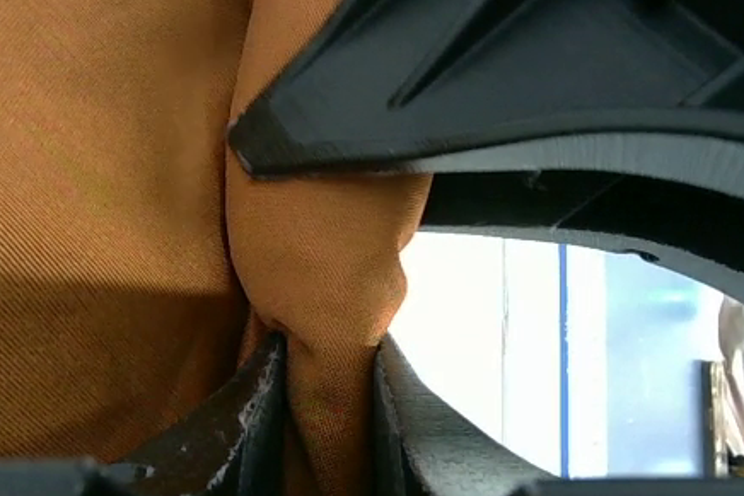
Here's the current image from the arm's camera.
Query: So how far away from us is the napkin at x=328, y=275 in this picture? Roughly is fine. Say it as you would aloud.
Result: One hundred twenty-eight millimetres
